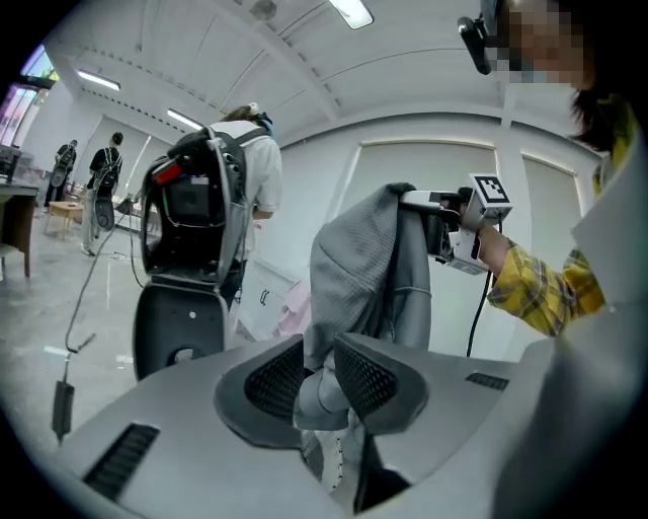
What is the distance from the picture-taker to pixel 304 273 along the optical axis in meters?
1.582

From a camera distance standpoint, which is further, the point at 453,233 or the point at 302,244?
the point at 302,244

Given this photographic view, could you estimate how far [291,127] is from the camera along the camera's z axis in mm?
2136

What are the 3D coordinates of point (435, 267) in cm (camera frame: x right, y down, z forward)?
(89.8, 5.6, 104.3)

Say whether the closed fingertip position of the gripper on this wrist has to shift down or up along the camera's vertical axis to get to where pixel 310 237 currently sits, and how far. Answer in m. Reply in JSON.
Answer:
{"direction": "up", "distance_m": 0.294}

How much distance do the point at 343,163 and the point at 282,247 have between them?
1254 millimetres

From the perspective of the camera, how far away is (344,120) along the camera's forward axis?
1524mm

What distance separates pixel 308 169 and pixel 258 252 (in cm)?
138.9

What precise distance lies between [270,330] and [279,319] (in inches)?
10.49

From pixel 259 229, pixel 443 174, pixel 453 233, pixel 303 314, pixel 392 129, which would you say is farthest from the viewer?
pixel 259 229

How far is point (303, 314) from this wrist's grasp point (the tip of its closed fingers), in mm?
774

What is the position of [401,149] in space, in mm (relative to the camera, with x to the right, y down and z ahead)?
(898, -1246, 1391)

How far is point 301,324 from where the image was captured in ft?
2.717

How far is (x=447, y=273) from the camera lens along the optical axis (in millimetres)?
986

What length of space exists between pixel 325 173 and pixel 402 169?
2.931 feet

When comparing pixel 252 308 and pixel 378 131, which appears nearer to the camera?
pixel 252 308

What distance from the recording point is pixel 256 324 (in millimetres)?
1126

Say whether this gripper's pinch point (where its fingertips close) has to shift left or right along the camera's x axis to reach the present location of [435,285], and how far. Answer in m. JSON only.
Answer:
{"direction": "right", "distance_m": 0.875}

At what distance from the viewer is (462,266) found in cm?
19.5

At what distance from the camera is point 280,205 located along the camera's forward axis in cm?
211.8

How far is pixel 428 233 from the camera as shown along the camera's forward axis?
0.235 m

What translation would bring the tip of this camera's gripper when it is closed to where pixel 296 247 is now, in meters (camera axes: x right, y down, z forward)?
(-0.300, -0.192, 1.619)

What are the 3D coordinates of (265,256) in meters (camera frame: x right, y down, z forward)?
(-0.769, -0.041, 2.036)

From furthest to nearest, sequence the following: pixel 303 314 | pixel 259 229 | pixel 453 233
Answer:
pixel 259 229 > pixel 303 314 > pixel 453 233

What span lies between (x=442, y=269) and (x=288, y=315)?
1.175 m

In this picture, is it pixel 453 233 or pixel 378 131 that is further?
pixel 378 131

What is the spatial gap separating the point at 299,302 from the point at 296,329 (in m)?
0.173
